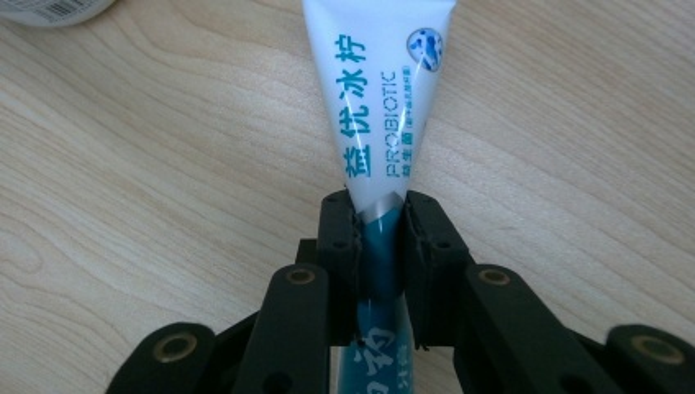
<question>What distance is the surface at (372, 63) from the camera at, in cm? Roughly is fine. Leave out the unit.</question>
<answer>8</answer>
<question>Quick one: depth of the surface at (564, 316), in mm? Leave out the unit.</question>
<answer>123</answer>
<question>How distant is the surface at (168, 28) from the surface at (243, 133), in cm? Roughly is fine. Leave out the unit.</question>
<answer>5</answer>
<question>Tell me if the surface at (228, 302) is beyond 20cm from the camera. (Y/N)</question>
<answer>N</answer>
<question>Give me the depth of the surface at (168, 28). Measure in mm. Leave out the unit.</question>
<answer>126</answer>
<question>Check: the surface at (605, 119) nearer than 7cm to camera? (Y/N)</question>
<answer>N</answer>
